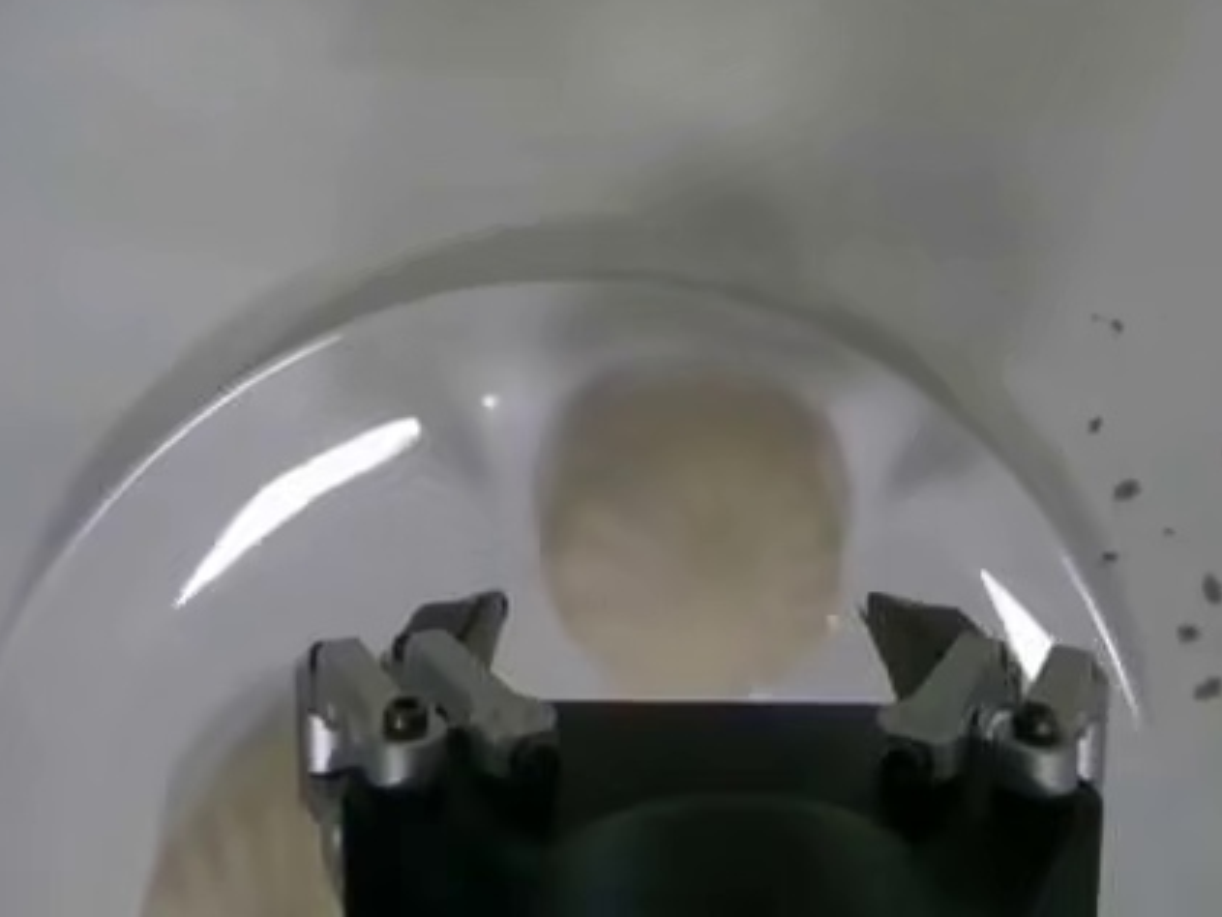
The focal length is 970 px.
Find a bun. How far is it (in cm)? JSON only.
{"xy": [689, 529], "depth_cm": 26.6}
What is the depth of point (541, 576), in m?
0.266
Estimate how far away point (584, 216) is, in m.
0.277
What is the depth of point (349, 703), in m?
0.152
